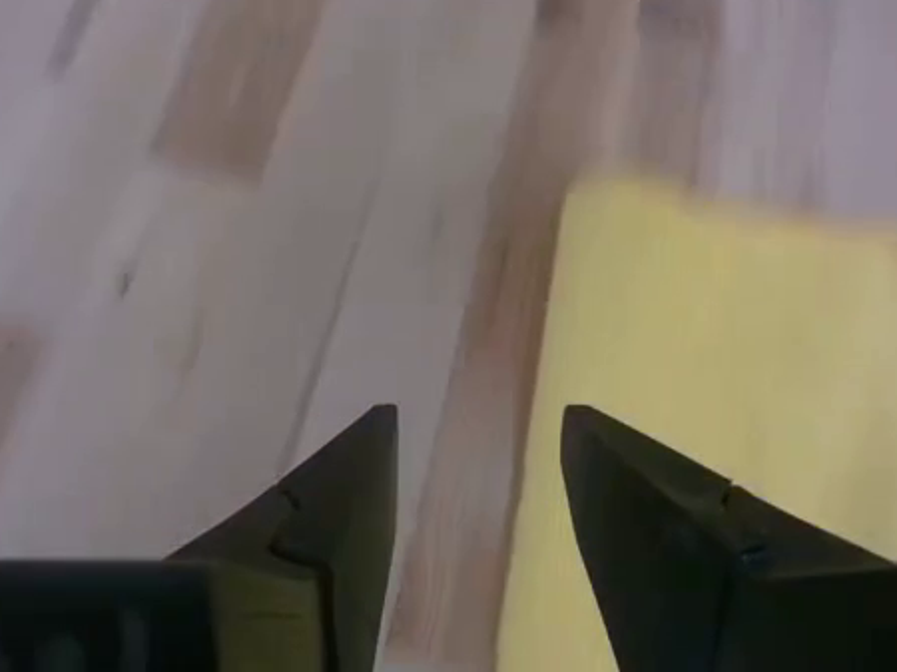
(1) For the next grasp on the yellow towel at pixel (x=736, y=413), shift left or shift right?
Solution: My answer: right.
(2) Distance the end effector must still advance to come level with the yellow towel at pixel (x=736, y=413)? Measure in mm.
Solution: It's 108 millimetres.
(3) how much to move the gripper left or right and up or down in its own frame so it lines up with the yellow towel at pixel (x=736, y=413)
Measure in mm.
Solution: Move 103 millimetres right and 57 millimetres down.
